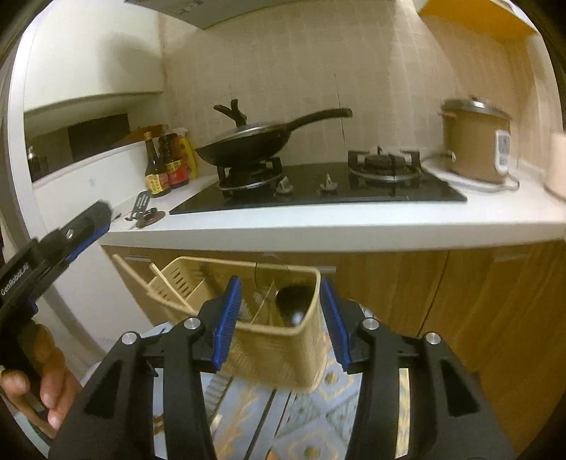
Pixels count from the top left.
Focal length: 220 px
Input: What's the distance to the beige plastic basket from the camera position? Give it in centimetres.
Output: 16.8
